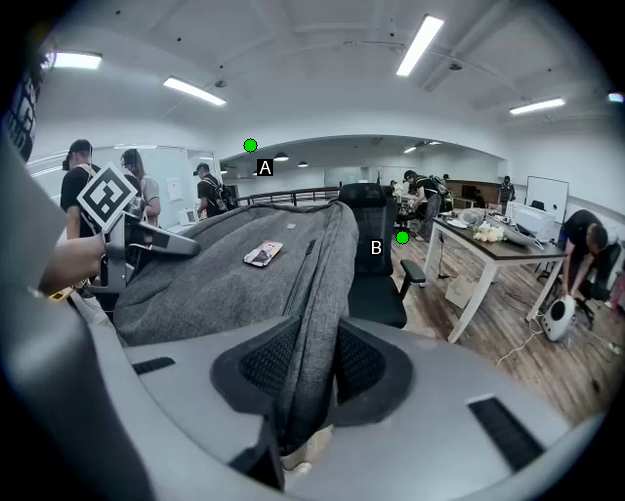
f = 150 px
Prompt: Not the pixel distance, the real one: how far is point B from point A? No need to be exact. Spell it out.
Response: Four hundred thirty-four centimetres.

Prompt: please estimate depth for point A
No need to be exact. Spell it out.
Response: Three hundred twenty-three centimetres.

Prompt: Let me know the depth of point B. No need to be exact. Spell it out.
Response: Two hundred ninety-three centimetres.

